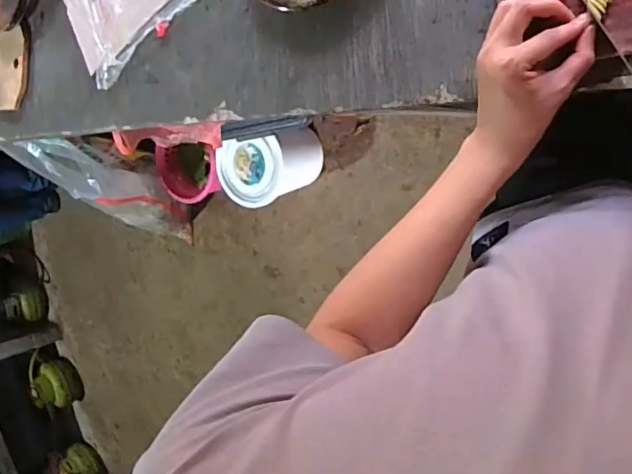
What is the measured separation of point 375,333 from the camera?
0.485 m

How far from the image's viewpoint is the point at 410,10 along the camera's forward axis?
1.618 feet

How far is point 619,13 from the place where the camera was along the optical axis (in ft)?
1.252

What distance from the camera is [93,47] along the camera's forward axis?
30.28 inches

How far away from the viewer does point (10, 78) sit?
0.923 meters

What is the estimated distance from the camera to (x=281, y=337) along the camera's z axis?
39.7cm

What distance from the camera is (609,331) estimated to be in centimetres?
29.6

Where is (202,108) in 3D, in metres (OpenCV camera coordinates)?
(-0.146, -0.150, 0.662)

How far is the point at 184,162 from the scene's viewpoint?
5.665ft

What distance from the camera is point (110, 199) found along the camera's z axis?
1.567 metres
